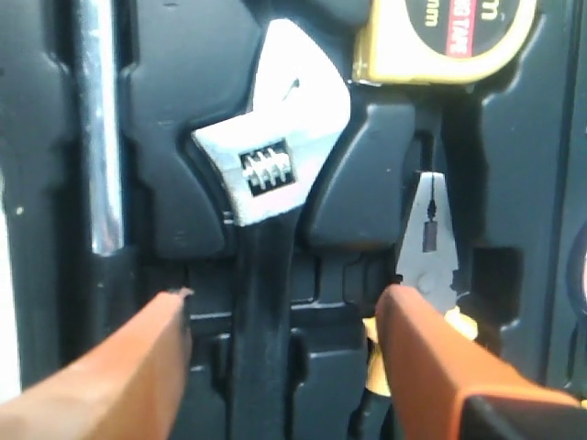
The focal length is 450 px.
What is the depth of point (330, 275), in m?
0.172
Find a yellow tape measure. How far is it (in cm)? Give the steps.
Pixel: (415, 41)
Endpoints: (356, 42), (523, 42)
Size in pixels = 523 - 356 = 167 px
Actual size ~ 5.6 cm
Distance = focal length * actual size / size in pixels = 450 * 5.6 / 167 = 15.1 cm
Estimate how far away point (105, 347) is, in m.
0.085
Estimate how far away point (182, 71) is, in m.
0.132
